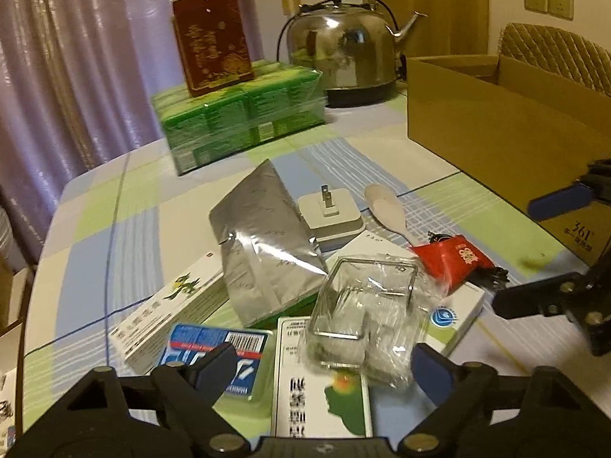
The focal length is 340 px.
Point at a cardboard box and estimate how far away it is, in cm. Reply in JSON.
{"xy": [526, 129], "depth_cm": 27.2}
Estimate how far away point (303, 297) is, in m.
0.248
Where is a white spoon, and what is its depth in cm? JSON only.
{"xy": [387, 206], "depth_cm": 34.1}
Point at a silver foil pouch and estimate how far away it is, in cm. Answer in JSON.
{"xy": [258, 241], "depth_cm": 26.4}
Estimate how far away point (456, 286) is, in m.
0.233
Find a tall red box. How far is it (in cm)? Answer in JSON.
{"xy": [211, 37], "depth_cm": 39.5}
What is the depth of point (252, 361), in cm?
20.5
